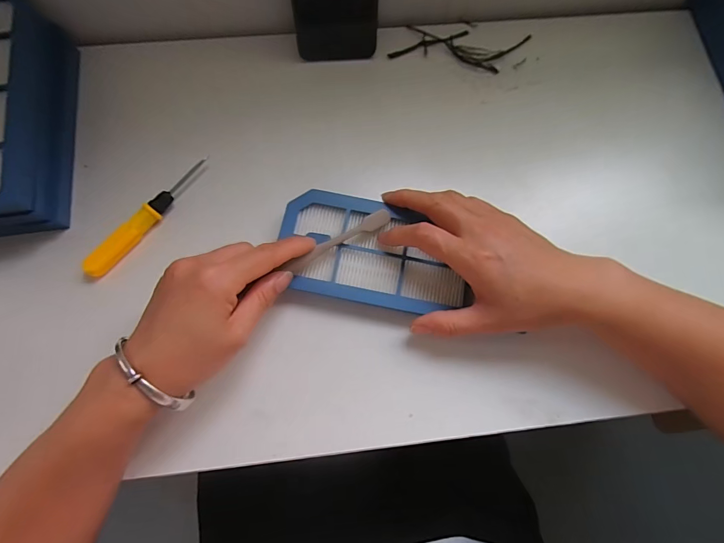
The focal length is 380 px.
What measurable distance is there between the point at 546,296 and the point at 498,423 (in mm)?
111

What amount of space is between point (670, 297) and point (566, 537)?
39.1 centimetres

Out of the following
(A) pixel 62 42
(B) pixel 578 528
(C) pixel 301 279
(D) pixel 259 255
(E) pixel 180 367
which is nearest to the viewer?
(E) pixel 180 367

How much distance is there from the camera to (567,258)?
27.3 cm

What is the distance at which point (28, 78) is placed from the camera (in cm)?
31.2

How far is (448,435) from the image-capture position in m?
0.294

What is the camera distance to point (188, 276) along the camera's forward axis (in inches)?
9.41

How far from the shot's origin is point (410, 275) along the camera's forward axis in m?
0.312

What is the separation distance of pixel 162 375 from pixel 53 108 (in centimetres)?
26.9

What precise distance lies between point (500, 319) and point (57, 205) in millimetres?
363

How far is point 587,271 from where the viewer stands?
26.6 centimetres

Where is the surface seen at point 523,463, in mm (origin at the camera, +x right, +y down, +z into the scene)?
(232, 276, 548)

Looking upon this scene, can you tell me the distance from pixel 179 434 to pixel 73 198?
0.226 metres

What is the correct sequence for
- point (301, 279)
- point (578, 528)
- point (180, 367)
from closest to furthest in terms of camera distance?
1. point (180, 367)
2. point (301, 279)
3. point (578, 528)

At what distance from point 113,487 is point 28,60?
342mm

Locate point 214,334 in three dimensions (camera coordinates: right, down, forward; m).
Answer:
(-0.094, 0.040, 0.243)

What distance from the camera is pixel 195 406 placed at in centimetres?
29.1

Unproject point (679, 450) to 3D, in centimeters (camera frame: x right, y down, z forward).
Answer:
(33.5, 18.9, 40.1)

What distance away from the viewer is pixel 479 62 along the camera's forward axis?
380mm

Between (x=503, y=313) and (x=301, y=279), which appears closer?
(x=503, y=313)

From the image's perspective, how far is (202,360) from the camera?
0.244 metres

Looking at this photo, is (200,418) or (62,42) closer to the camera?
(200,418)

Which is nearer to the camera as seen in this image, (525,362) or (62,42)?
(525,362)
